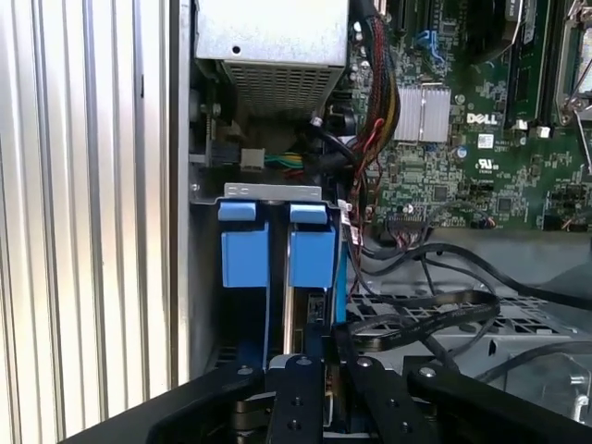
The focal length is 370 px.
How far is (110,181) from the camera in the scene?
30.6 cm

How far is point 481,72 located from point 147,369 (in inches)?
15.14

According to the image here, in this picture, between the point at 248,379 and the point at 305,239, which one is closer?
the point at 248,379

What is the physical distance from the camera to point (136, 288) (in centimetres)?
31.8

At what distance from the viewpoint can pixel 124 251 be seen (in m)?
0.314

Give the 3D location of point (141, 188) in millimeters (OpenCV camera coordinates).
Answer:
(-130, -33, 309)

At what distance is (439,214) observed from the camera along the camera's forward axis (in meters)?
0.312

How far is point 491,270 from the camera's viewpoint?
1.073 feet

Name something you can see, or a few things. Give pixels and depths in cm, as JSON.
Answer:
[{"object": "perforated metal cage", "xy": [518, 311], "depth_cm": 28.7}]

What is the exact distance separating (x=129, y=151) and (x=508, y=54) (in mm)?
324

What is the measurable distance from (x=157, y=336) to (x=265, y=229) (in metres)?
0.211

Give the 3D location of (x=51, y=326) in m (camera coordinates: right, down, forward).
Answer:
(-0.212, 0.086, 0.315)

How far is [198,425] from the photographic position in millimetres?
87

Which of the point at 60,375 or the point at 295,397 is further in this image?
the point at 60,375

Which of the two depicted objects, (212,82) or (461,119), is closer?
(212,82)

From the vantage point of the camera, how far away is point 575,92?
30.2 centimetres

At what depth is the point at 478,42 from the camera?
0.854ft

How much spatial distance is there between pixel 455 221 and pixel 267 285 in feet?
0.683
